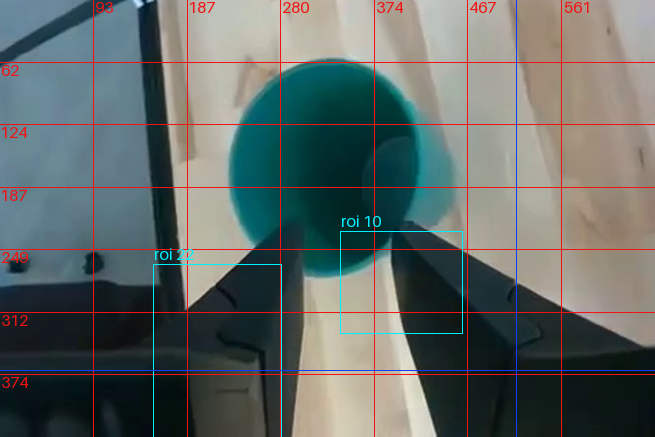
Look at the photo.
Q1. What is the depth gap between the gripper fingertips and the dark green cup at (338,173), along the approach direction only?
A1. It's 0.143 m.

